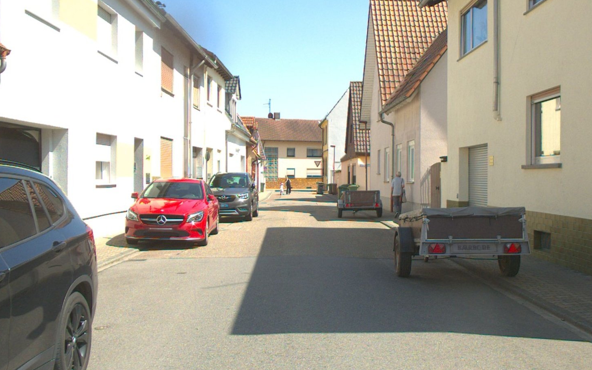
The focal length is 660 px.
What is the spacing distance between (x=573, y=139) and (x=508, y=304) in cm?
364

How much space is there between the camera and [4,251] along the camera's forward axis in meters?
3.82

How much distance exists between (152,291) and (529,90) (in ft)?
26.0

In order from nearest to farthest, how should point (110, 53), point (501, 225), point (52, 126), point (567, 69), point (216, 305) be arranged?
point (216, 305), point (501, 225), point (567, 69), point (52, 126), point (110, 53)

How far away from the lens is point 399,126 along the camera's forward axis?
86.7 feet

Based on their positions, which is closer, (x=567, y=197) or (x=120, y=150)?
(x=567, y=197)

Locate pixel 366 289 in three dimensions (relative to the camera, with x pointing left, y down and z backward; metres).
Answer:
(-0.95, 1.34, -8.87)

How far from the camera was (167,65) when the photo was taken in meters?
22.6

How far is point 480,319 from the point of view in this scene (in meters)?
7.17

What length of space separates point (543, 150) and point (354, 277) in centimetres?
508

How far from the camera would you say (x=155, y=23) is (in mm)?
19207

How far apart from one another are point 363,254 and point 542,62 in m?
4.74

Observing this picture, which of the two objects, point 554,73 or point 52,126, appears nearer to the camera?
point 554,73

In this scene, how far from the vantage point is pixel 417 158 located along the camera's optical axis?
75.3 ft

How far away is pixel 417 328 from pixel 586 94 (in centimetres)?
544

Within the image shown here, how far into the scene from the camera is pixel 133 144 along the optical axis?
17.8 meters

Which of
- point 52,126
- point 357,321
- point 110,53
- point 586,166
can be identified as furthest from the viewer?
point 110,53

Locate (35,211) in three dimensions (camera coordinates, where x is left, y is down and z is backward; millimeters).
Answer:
(1695, 165, -4276)

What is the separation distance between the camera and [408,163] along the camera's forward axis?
81.4 ft

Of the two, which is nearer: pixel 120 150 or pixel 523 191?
pixel 523 191

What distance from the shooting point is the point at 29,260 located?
396 centimetres

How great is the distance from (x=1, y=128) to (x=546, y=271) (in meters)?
10.0

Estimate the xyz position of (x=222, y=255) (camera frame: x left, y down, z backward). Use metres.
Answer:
(1.43, 1.30, -12.68)
